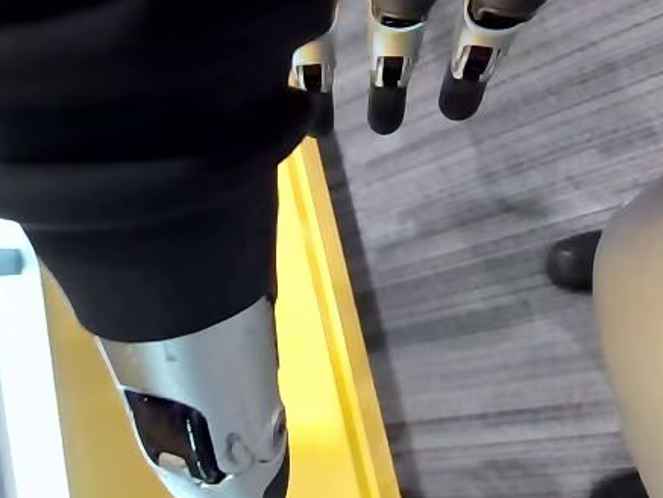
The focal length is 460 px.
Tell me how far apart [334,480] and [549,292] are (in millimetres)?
335

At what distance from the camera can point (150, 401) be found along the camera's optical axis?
62 mm

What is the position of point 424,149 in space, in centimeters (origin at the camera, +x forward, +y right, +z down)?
(64.2, 13.0, -14.1)

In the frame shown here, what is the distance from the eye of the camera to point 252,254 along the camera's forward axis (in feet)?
0.199

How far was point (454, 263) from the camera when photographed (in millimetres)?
623

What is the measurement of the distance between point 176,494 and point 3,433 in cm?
100.9

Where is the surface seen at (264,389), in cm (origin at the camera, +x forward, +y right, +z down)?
(7.2, -1.0, 2.2)

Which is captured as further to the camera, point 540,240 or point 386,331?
point 386,331

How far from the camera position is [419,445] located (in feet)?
2.106

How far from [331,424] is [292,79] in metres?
0.410

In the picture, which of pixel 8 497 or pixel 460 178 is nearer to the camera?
pixel 460 178

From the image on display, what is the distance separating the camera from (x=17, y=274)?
3.105 ft

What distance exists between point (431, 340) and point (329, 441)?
0.220 metres

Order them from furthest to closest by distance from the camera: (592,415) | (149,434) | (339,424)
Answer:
(592,415)
(339,424)
(149,434)

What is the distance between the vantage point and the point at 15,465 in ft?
2.739

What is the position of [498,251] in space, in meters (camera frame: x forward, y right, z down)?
(0.599, 0.215, 0.002)

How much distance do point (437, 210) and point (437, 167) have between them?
0.193 ft

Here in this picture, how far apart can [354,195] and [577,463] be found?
1.445ft

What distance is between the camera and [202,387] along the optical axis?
6.2cm

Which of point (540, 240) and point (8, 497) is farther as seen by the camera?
point (8, 497)

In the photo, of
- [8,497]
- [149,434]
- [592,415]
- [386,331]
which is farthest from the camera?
[8,497]

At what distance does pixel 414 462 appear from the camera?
645 mm

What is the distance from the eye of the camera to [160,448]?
0.213ft
